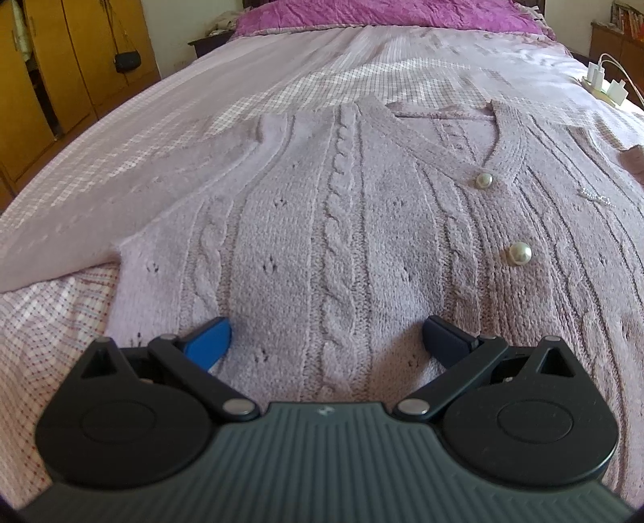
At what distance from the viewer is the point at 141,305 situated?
0.499ft

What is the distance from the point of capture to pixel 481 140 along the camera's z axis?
25.2 centimetres

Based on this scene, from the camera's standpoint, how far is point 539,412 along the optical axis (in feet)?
0.155

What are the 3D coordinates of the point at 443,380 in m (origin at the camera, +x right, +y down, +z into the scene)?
(0.030, 0.034, 0.069)

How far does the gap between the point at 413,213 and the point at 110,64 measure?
8.101ft

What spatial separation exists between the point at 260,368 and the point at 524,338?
131 mm

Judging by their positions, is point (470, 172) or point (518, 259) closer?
point (518, 259)

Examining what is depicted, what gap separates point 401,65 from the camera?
17.92 inches

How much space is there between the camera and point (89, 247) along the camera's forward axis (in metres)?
0.195

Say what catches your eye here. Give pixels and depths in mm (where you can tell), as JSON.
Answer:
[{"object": "checked lilac bedsheet", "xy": [120, 133], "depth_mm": 399}, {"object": "lilac cable-knit cardigan", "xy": [330, 225]}, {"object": "magenta blanket", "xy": [382, 15], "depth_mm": 1079}]

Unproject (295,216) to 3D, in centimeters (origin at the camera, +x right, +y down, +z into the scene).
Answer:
(-2.1, -2.1, 18.9)

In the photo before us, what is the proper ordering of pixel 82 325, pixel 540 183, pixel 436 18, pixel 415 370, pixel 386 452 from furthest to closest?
pixel 436 18 → pixel 540 183 → pixel 82 325 → pixel 415 370 → pixel 386 452

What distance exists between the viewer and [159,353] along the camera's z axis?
7.8cm

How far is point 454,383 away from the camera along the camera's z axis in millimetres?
67

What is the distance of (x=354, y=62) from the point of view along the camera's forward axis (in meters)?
0.501

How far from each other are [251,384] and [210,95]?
50.4cm

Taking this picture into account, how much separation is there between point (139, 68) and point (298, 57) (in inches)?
81.89

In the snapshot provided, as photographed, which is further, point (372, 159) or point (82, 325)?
point (372, 159)
